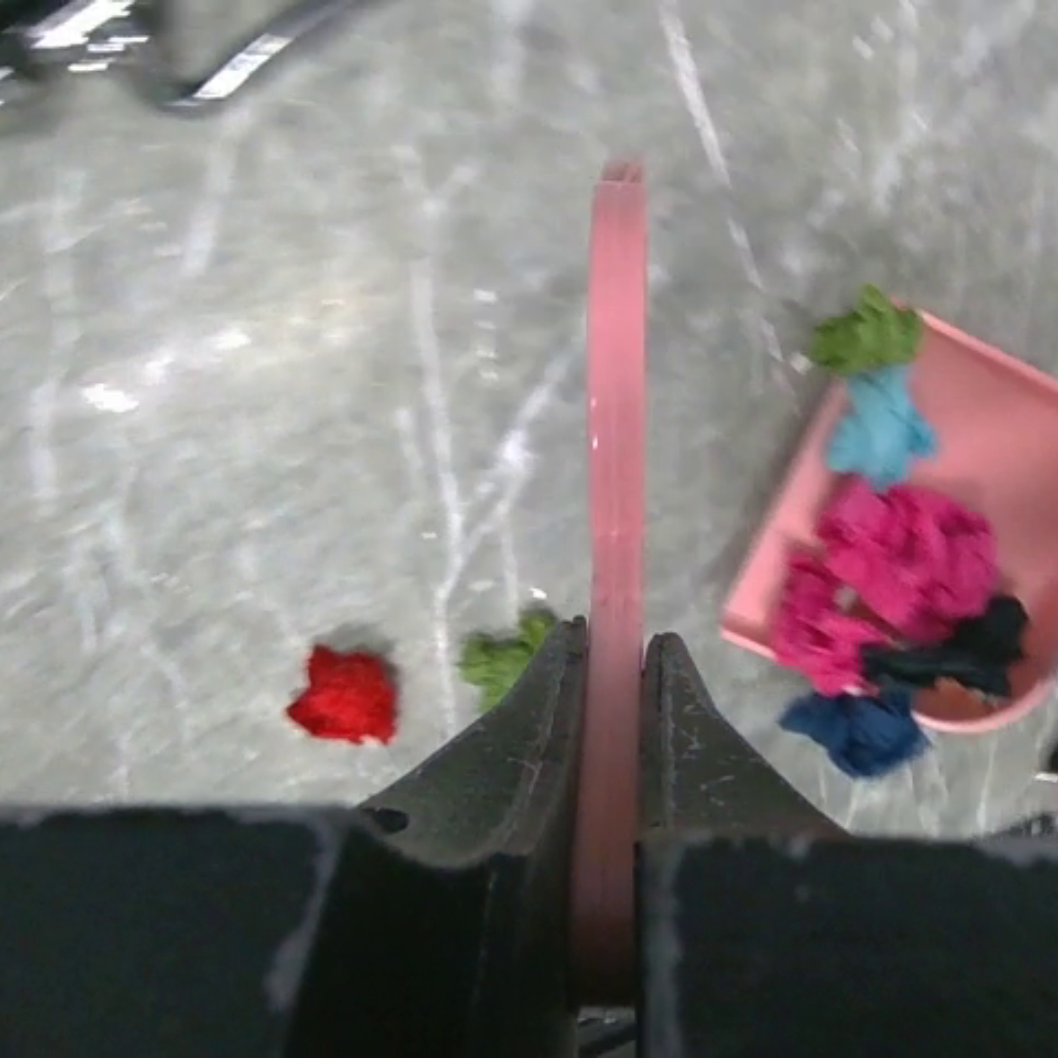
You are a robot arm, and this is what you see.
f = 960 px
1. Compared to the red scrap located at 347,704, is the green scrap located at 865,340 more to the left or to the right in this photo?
Right
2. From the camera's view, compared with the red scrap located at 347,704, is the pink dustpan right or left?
Right
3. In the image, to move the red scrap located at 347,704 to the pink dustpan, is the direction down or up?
Up
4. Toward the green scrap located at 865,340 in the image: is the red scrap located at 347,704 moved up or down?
Up
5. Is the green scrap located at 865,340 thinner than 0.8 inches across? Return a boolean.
False
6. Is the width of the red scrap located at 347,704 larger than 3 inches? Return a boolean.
False
